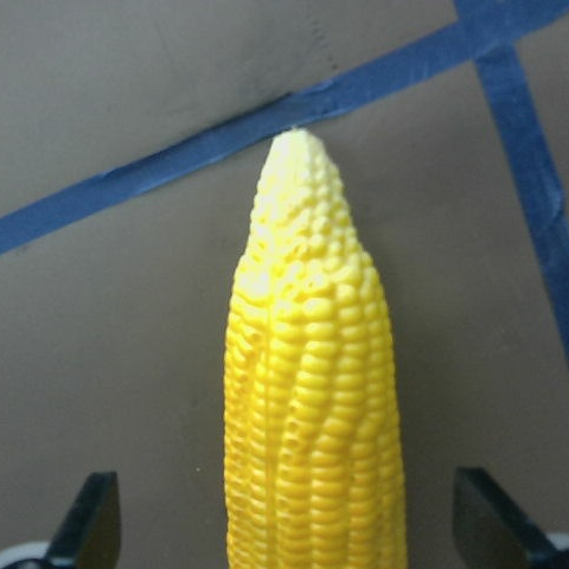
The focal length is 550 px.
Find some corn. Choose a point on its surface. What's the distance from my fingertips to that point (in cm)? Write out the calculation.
Where the fingertips would meet: pixel (281, 483), depth ≈ 16.0 cm
Corn: pixel (313, 456), depth ≈ 12.9 cm
Forward = object depth − fingertip depth = 12.9 − 16.0 = -3.1 cm
Right of the fingertips ≈ 0.5 cm
Down from the fingertips ≈ -1.8 cm
Distance = √(forward² + right² + down²) = √((-3.1)² + 0.5² + (-1.8)²) = 3.6 cm
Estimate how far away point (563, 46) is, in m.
0.137
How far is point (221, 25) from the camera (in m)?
0.147
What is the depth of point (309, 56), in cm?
14.6
